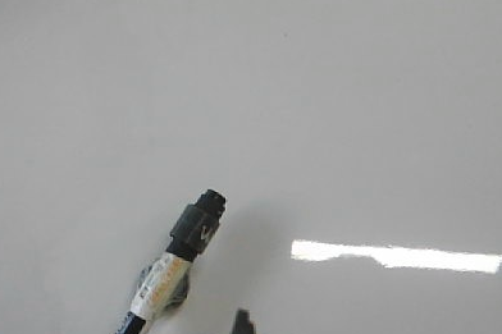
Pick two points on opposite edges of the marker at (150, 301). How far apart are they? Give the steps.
Physical span: about 1.8 cm
Edge pixels: (136, 293), (163, 309)
Span in pixels = sqrt((163 - 136)^2 + (309 - 293)^2) = 31 px
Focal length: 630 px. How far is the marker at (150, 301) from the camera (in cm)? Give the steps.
Depth = focal length * physical span / span in pixels = 630 * 1.8 / 31 = 36.6 cm
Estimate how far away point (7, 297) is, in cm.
36.6
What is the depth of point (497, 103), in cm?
37.5
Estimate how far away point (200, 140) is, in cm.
37.6
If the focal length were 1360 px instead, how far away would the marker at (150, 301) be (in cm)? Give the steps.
Depth = focal length * physical span / span in pixels = 1360 * 1.8 / 31 = 79.0 cm
